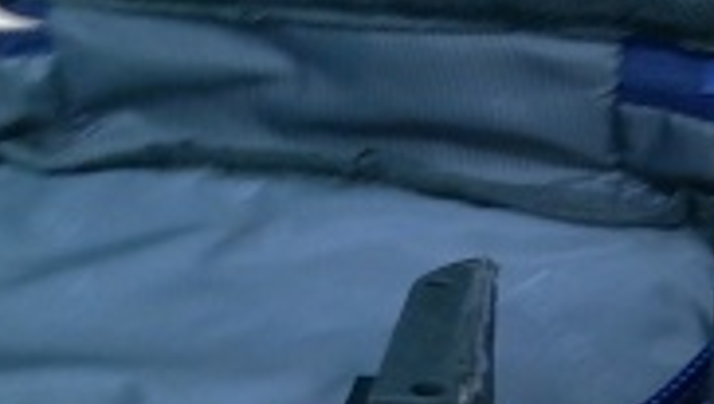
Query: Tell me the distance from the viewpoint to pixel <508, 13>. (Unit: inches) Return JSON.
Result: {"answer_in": 7.8}
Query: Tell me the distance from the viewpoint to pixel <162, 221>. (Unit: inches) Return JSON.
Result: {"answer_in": 8.9}
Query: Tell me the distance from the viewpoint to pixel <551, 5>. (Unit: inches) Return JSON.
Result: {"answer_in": 7.6}
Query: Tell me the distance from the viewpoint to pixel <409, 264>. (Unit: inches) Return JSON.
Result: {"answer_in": 7.6}
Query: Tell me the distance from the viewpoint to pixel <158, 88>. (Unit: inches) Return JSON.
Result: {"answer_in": 9.6}
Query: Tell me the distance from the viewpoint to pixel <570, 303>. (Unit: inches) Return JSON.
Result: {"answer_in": 6.8}
